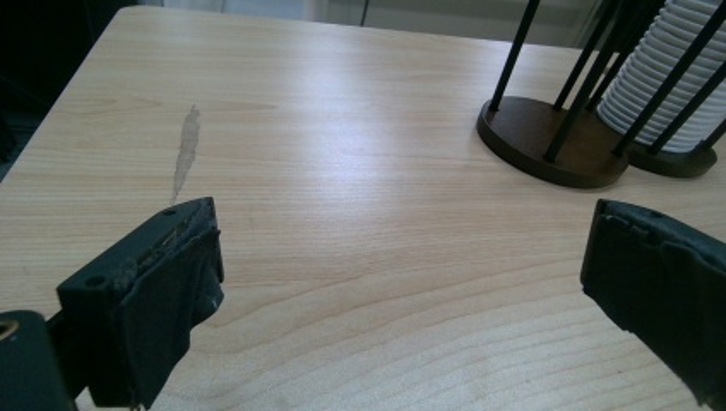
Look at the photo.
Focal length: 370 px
Check which of the pale scuff seen at [184, 149] and point [127, 84] is farther from the camera.
Point [127, 84].
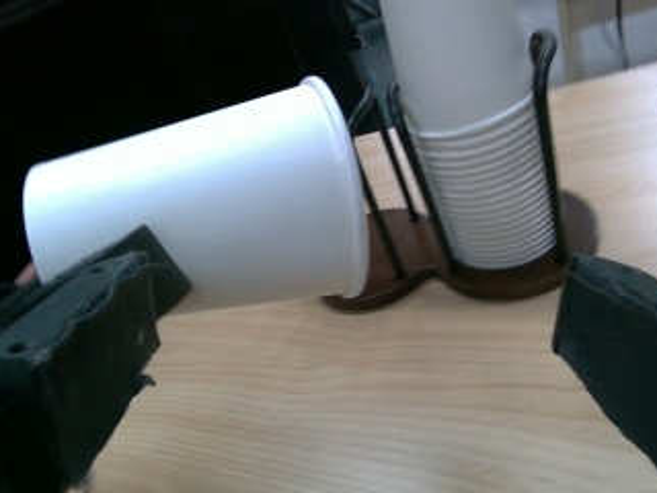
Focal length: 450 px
Check which of point [181, 459] and the cup seen at [202, 216] is farther from the camera.
Point [181, 459].
